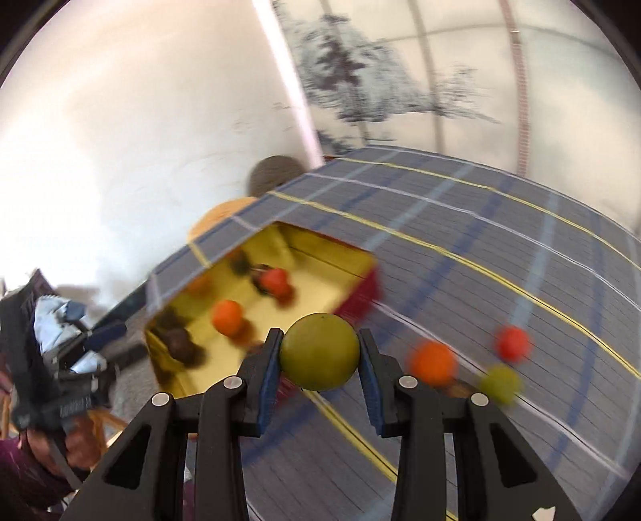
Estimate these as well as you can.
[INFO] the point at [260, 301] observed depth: 11.6in
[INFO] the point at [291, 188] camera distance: 21.2in
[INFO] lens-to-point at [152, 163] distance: 46.1in
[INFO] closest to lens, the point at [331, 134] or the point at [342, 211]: the point at [342, 211]
